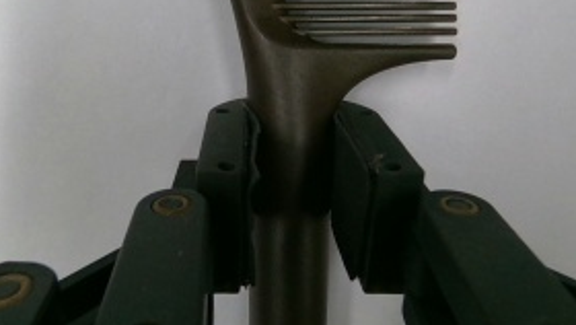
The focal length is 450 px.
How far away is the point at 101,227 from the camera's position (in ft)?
0.382

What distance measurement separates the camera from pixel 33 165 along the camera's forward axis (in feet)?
0.363

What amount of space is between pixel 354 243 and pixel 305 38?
0.134 ft

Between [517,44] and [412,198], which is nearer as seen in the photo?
[412,198]

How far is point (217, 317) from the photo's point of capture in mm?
125

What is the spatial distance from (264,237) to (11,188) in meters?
0.069

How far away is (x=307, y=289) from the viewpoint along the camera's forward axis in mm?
99

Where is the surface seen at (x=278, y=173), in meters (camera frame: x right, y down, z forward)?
(-0.002, 0.002, 0.093)

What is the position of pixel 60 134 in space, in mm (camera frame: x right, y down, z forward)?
(-57, -7, 108)

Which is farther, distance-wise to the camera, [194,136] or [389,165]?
[194,136]

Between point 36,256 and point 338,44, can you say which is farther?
point 36,256

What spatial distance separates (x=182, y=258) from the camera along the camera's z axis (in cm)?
6.1

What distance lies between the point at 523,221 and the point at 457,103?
0.037 m

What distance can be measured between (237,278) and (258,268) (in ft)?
0.059

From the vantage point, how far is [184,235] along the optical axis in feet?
0.214

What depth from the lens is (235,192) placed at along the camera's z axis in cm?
7.6

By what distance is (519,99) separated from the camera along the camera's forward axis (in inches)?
4.30
